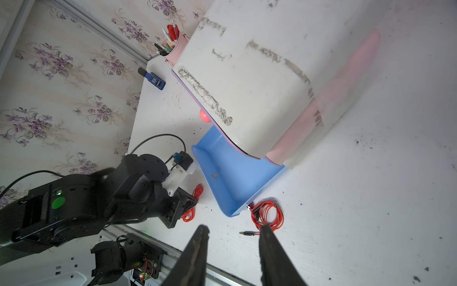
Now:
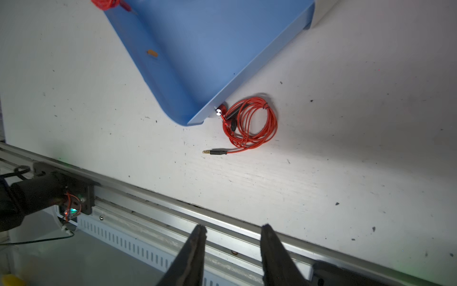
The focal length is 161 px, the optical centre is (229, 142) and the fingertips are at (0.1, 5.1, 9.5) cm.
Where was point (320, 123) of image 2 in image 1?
[308, 218]
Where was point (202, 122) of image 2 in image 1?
[239, 213]
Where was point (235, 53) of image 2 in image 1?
[257, 174]
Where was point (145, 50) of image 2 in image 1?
[211, 174]
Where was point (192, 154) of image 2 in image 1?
[232, 234]
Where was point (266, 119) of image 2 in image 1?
[276, 213]
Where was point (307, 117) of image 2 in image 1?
[300, 214]
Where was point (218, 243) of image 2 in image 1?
out of view
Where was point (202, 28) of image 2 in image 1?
[240, 160]
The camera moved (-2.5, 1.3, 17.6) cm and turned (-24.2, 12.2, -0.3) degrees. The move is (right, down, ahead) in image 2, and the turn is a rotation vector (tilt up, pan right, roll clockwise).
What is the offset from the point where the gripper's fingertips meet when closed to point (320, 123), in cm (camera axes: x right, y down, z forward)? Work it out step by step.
Same point in image 1: (308, 218)
Lens distortion: small
Without the rotation = (308, 218) rotated by (24.2, -12.2, 0.3) degrees = (263, 143)
Shift in x = 263 - 320 = -57 px
Pixels from centre = 263 - 229 = 34 px
Depth = (focal length · move right - pixels from centre · move ahead) / shift = (161 · (-2.5) - 34 · 17.6) / (-57) = (-402.5 - 598.4) / (-57) = -1000.9 / (-57) = 17.6 cm
Right of the camera ≈ 9.9 cm
Down from the camera ≈ -1.8 cm
From the fingertips = (right, down, depth) - fingertips = (9.9, -1.8, 17.6) - (0.1, 5.1, 9.5) = (9.8, -6.9, 8.1) cm
If I closed now, would that point be between the fingertips? no
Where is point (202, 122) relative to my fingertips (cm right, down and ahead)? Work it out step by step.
Same point in image 1: (239, 213)
Lens distortion: small, but non-square pixels can throw off triangulation
Estimated depth ≈ 20.8 cm
Right of the camera ≈ -3.6 cm
Down from the camera ≈ -2.3 cm
From the fingertips = (right, down, depth) - fingertips = (-3.6, -2.3, 20.8) - (0.1, 5.1, 9.5) = (-3.7, -7.4, 11.3) cm
If I closed now, would that point be between the fingertips? no
